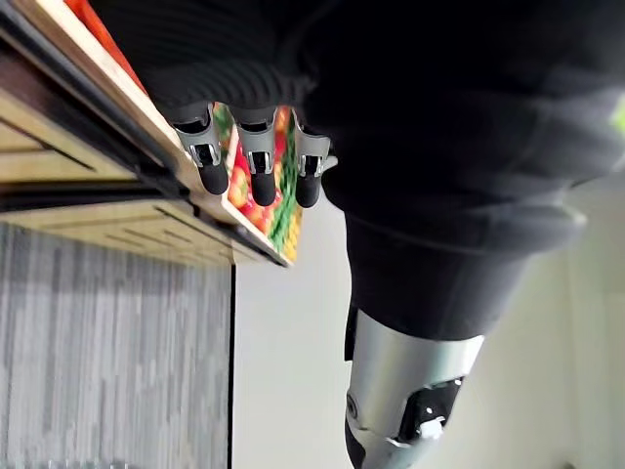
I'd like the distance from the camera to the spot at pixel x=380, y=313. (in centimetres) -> 8.0 centimetres.
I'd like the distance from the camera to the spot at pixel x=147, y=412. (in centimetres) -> 125.6 centimetres.
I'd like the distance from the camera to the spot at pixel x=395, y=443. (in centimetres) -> 9.8 centimetres.
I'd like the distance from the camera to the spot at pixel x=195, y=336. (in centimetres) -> 164.8 centimetres.
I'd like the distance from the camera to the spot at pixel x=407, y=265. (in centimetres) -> 6.9 centimetres.
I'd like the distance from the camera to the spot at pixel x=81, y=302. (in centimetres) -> 93.6 centimetres.
